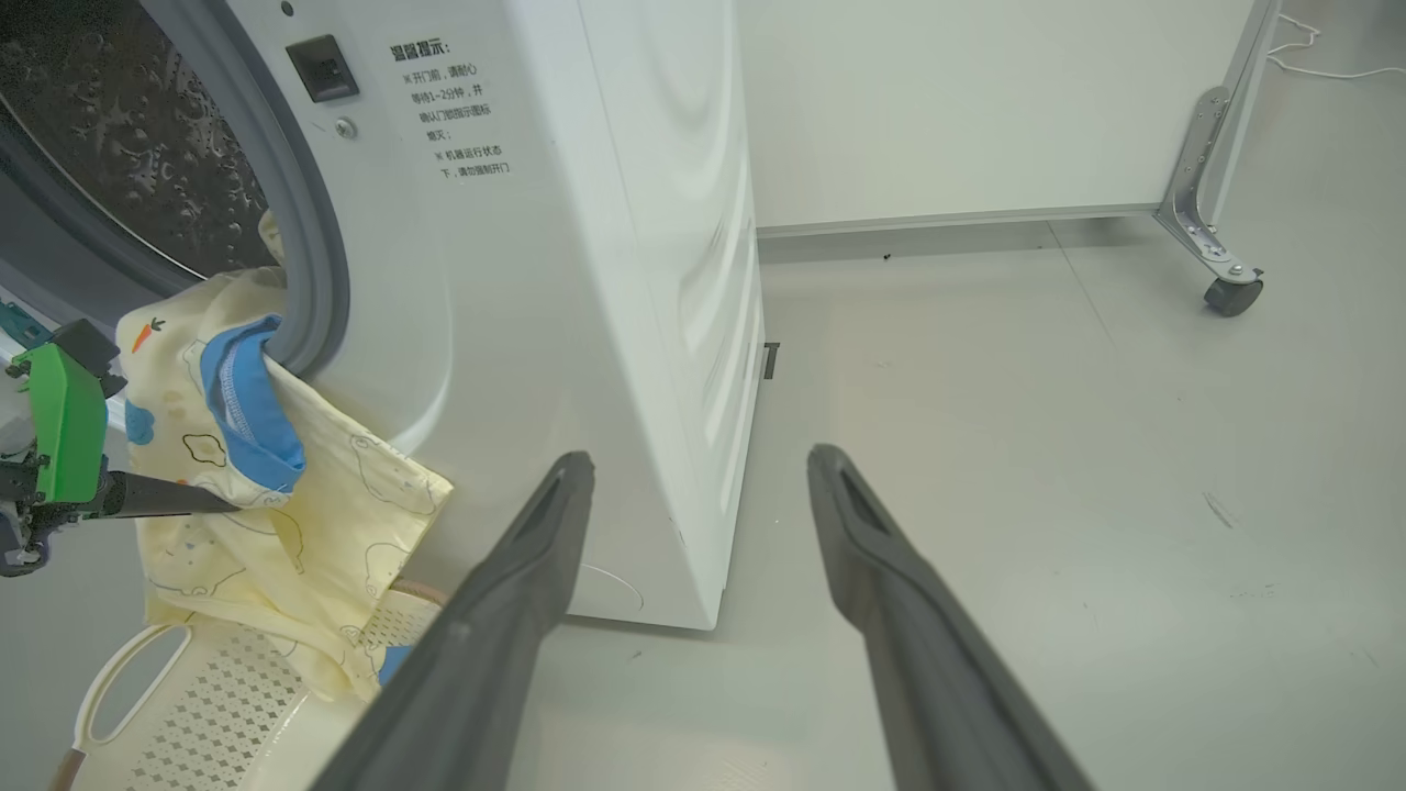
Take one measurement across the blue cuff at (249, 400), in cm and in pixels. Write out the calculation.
Physical span: about 10.7 cm
Edges: (236, 328), (266, 488)
Span in the image = sqrt((266 - 236)^2 + (488 - 328)^2) = 163 px
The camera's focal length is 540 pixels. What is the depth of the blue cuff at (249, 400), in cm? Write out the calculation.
Depth = focal length * physical span / span in the image = 540 * 10.7 / 163 = 35.4 cm
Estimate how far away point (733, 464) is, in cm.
54.4
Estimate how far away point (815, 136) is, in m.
0.756
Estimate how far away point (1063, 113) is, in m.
0.708
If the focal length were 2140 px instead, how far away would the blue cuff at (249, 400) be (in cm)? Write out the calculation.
Depth = focal length * physical span / span in the image = 2140 * 10.7 / 163 = 140.5 cm
